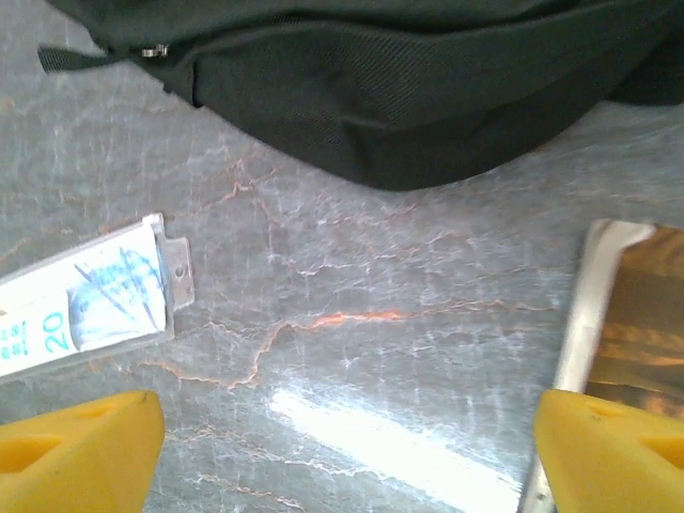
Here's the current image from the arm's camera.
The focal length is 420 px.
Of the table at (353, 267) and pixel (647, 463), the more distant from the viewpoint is the table at (353, 267).
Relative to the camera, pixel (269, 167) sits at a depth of 10.4in.
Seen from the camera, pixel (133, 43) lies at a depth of 7.4in.
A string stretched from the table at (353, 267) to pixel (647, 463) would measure 7.2in.
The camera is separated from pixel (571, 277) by 7.7in.
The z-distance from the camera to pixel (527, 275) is 8.0in.
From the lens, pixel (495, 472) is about 7.9in away.
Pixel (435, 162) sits 7.4in from the camera.
